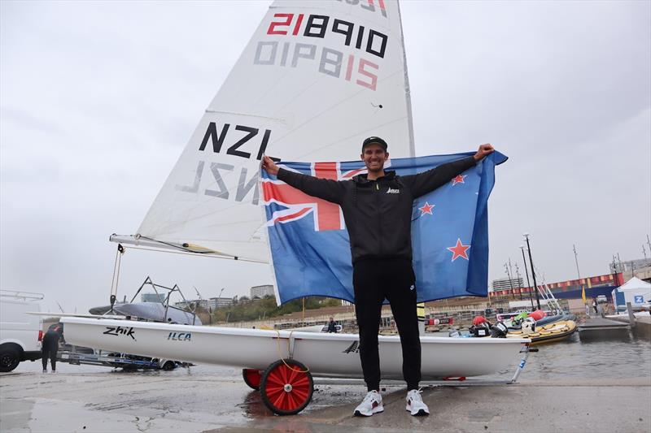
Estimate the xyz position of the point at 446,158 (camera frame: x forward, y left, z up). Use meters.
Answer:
(4.14, -1.14, 0.55)

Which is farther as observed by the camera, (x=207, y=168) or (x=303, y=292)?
(x=207, y=168)

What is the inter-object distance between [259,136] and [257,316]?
11.0m

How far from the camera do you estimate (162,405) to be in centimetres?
374

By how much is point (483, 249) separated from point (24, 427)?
12.1 ft

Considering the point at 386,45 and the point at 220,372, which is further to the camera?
the point at 220,372

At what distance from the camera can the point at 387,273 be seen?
306cm

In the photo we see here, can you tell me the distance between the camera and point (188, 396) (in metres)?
4.38

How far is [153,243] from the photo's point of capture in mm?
5797

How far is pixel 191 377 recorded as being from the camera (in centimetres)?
666

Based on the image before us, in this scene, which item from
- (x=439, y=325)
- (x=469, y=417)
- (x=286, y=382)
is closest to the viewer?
(x=469, y=417)

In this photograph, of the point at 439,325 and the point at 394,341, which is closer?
the point at 394,341

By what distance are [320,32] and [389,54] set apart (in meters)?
1.10

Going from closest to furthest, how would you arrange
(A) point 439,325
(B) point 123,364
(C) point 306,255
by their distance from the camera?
(C) point 306,255
(B) point 123,364
(A) point 439,325

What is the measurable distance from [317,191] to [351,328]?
97.0 feet

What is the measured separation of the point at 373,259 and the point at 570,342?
853 inches

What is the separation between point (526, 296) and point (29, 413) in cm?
8235

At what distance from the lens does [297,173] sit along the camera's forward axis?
3787mm

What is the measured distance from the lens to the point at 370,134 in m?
6.05

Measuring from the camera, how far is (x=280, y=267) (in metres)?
3.88

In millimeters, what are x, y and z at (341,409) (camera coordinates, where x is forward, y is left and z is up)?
(3229, -117, -1421)

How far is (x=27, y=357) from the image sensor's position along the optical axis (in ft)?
32.3

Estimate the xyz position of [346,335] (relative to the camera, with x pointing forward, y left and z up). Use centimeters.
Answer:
(356, -17, -97)
